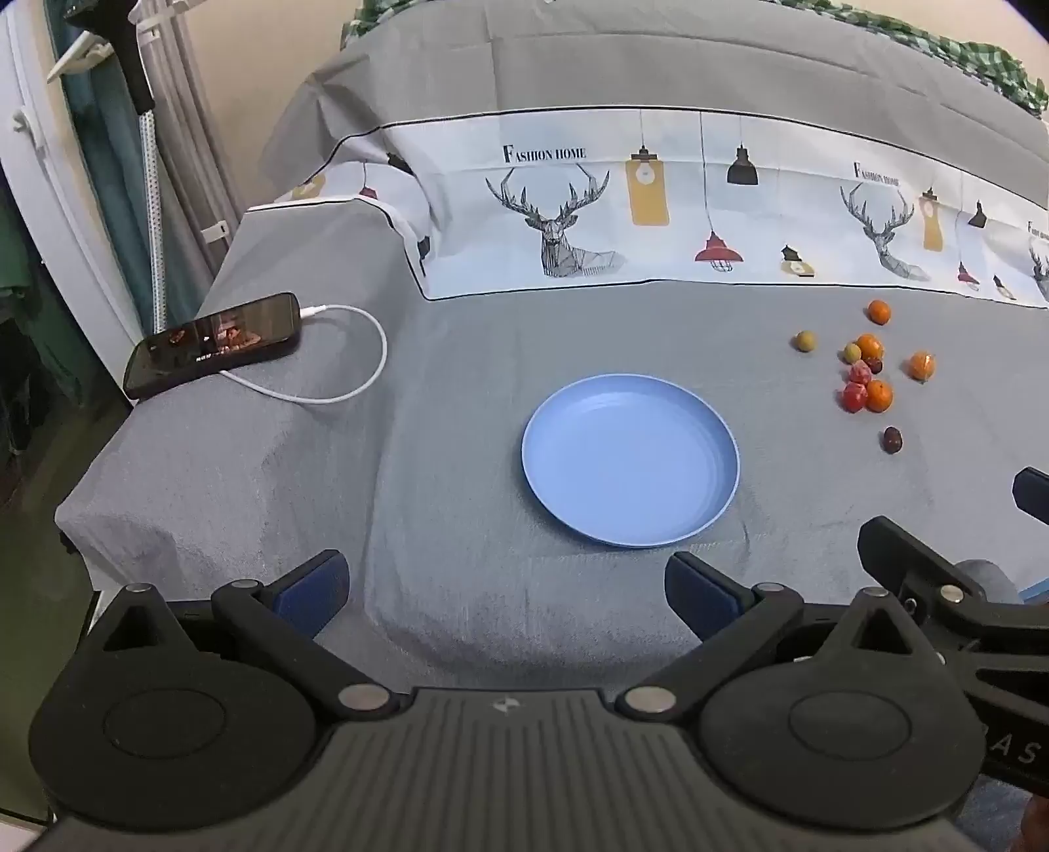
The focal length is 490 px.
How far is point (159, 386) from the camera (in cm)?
31.8
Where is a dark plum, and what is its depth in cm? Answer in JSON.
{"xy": [892, 440], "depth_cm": 41.1}
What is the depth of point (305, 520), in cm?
31.2
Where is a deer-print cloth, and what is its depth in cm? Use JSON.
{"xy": [656, 217], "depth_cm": 68.2}
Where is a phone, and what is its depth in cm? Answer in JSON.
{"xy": [214, 345], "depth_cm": 33.9}
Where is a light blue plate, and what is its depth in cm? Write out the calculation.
Location: (631, 459)
Edge pixels: (522, 441), (738, 479)
Size in pixels = √((738 - 522)² + (479 - 441)²) = 219 px
Real size ≈ 20.1 cm
Distance from the camera = focal length × real size / size in pixels = 490 × 20.1 / 219 = 45.0 cm
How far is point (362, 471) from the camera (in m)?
0.406
